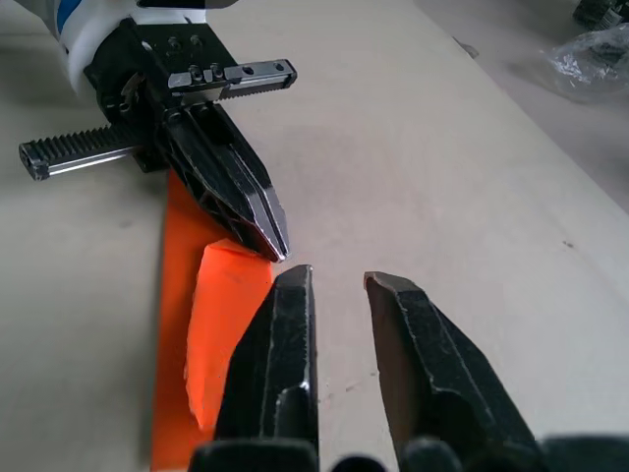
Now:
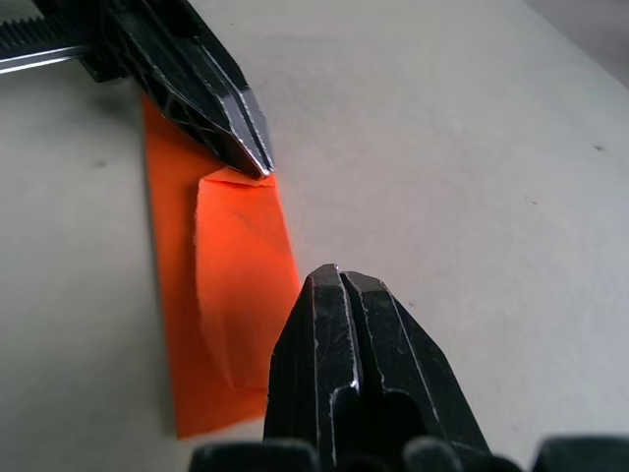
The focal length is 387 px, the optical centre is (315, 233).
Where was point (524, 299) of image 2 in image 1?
hidden
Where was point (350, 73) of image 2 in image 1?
[355, 163]
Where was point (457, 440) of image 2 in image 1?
on the gripper
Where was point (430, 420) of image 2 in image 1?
on the gripper
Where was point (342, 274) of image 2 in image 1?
on the gripper
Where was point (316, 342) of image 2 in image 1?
on the gripper
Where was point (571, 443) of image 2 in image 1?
on the gripper
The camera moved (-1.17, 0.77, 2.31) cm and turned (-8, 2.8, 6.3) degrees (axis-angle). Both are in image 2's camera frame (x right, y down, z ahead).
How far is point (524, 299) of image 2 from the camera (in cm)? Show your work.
Same point in image 1: hidden, so can't triangulate
Depth ≈ 14.3 cm
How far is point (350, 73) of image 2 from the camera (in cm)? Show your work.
Same point in image 1: (355, 163)
Lens distortion: small
Without the rotation = (355, 163) rotated by (8, -2.8, -6.3) degrees = (326, 103)
Shift in y = 103 - 73 = 30 px
Pixels from centre = 103 - 233 = -130 px
Depth = (focal length × move down - pixels from centre × move ahead) / shift = (387 × 0.77 - (-130) × 2.31) / 30 = (297.99 - (-300.3)) / 30 = 598.29 / 30 = 19.9 cm
